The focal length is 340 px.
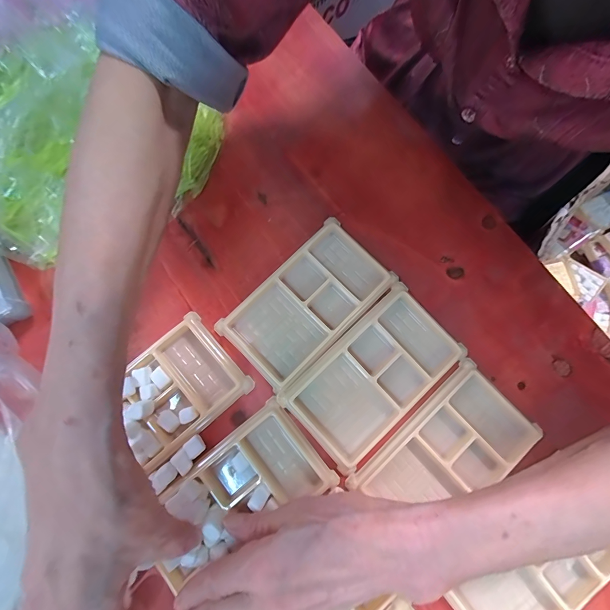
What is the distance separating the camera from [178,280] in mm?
285

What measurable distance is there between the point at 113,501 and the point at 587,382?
13.38 inches

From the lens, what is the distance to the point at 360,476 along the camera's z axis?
0.253 metres

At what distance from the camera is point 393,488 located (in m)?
0.258

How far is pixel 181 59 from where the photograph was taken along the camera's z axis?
0.592ft

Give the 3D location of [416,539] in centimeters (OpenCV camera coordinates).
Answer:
(6.1, 12.8, 18.4)

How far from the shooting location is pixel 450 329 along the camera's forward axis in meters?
0.281

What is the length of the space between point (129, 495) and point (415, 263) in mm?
252

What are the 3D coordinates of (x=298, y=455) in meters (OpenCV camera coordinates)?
(-0.005, 0.119, 0.267)

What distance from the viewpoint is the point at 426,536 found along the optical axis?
0.184 m

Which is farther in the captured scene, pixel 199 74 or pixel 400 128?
pixel 400 128

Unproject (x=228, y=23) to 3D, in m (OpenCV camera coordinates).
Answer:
(-0.041, -0.152, 0.182)

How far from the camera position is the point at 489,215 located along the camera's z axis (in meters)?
0.300

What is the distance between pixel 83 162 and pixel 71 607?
7.97 inches

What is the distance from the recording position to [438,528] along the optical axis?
185 mm

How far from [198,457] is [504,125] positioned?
35.1cm

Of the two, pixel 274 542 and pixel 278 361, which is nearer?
pixel 274 542

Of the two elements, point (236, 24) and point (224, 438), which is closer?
point (236, 24)

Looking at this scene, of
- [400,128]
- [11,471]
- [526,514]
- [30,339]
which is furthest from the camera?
[400,128]

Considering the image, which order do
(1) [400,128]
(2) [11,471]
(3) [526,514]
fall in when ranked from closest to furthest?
1. (3) [526,514]
2. (2) [11,471]
3. (1) [400,128]

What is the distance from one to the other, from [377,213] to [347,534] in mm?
240

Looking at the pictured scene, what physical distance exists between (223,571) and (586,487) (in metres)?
0.208

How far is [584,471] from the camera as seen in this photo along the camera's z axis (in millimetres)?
186
